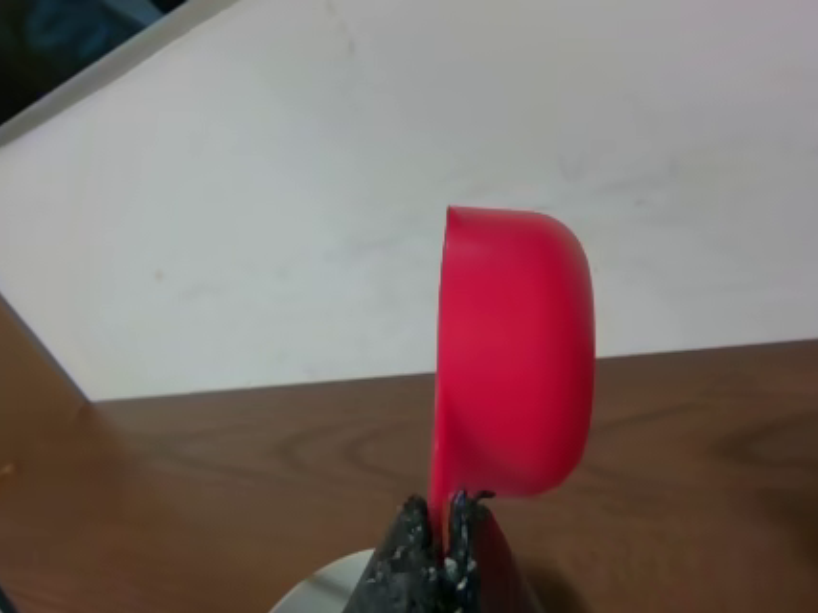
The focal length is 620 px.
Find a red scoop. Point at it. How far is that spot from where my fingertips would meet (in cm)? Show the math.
Where the fingertips would meet: pixel (427, 569), depth ≈ 9.5 cm
Red scoop: pixel (514, 380), depth ≈ 9.3 cm
Forward = object depth - fingertip depth = 9.3 - 9.5 = -0.2 cm
Right of the fingertips ≈ 1.3 cm
Down from the fingertips ≈ -2.9 cm
Distance = sqrt(forward^2 + right^2 + down^2) = sqrt((-0.2)^2 + 1.3^2 + (-2.9)^2) = 3.2 cm
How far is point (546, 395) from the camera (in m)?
0.093
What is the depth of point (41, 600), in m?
0.566
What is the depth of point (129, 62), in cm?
57.2
